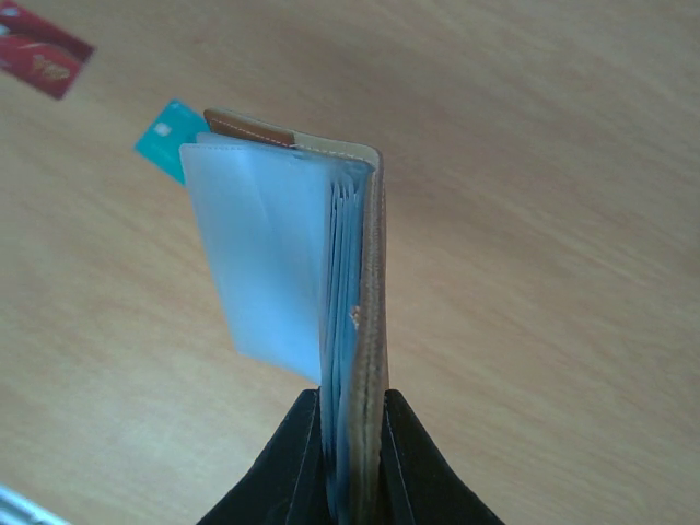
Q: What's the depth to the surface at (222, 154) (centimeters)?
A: 13.0 centimeters
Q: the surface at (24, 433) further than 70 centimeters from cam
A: no
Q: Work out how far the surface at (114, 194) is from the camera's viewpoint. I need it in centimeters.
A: 34.1 centimeters
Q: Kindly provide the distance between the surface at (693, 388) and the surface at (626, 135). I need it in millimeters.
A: 222 millimeters
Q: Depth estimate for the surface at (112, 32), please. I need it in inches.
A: 13.8 inches
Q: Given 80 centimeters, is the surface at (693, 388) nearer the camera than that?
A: yes
